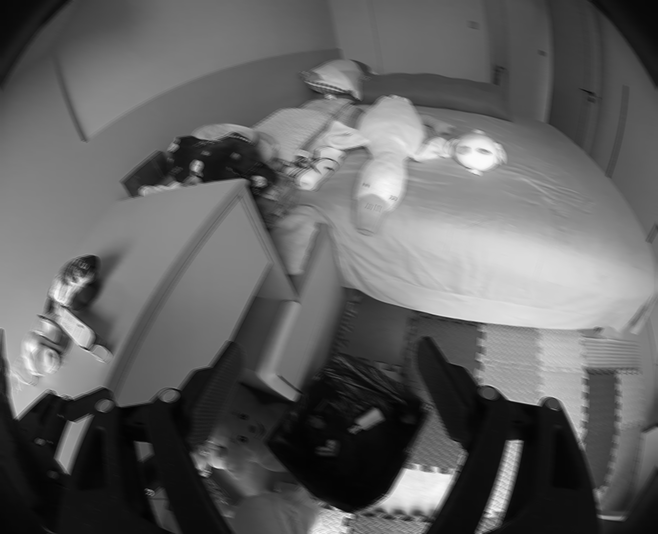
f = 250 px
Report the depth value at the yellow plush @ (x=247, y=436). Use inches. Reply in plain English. About 26.4 inches from the camera.
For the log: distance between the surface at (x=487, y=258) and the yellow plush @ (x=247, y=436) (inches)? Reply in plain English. The distance is about 36.3 inches.
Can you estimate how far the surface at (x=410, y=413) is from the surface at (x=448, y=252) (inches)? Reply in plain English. It comes to 19.2 inches.
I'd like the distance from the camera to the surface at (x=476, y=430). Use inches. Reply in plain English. I'd estimate 2.3 inches.
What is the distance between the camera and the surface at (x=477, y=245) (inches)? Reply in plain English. About 24.4 inches from the camera.
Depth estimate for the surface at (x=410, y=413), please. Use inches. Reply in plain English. 25.7 inches, roughly.
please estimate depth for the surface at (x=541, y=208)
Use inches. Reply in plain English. About 23.4 inches from the camera.
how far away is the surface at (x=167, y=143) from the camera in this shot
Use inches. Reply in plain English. Its depth is about 24.2 inches.
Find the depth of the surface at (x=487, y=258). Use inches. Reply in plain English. About 24.7 inches from the camera.
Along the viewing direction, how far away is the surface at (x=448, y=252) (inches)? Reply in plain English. Its depth is about 26.3 inches.
